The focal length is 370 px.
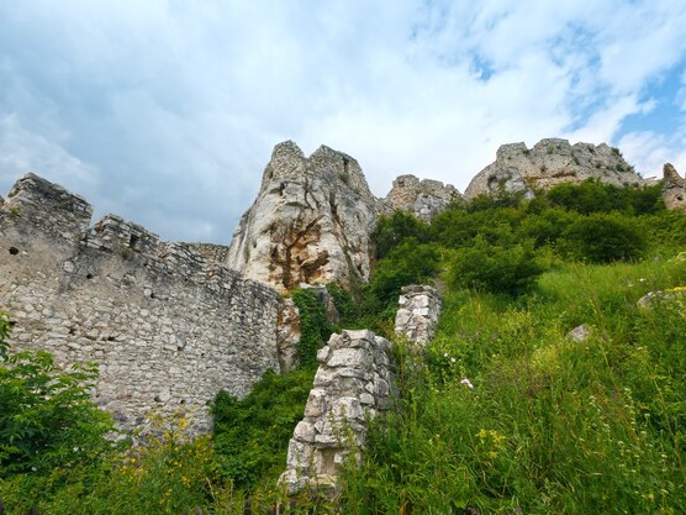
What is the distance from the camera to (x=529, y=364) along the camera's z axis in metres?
4.76

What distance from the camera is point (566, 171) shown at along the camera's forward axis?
104 ft

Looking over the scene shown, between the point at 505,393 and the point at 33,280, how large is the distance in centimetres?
765

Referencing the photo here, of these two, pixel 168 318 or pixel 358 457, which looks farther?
pixel 168 318

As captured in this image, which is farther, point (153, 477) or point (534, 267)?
point (534, 267)

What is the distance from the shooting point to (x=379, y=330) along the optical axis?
1152 centimetres

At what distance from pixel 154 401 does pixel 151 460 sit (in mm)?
4597

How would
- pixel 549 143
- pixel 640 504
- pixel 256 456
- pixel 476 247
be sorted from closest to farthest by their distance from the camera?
1. pixel 640 504
2. pixel 256 456
3. pixel 476 247
4. pixel 549 143

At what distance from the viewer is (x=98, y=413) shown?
4.36 m

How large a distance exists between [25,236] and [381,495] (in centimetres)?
719

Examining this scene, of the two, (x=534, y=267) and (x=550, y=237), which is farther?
(x=550, y=237)

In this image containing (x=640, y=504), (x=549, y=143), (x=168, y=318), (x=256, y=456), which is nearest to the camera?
(x=640, y=504)

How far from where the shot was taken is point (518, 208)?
2121cm

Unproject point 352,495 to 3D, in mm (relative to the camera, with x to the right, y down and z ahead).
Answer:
(81, 2103, 3295)

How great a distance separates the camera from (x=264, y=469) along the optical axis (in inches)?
262

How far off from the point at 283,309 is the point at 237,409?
3.67m

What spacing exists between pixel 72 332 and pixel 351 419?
18.5ft

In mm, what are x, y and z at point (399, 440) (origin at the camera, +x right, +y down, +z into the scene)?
(599, 1949, 3989)

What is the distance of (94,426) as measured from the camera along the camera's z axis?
406 centimetres

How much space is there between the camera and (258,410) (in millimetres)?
8678

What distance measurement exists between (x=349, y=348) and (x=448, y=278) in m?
6.91

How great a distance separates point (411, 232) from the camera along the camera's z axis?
19.8m

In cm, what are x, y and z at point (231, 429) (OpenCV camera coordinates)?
(-253, 388, 841)
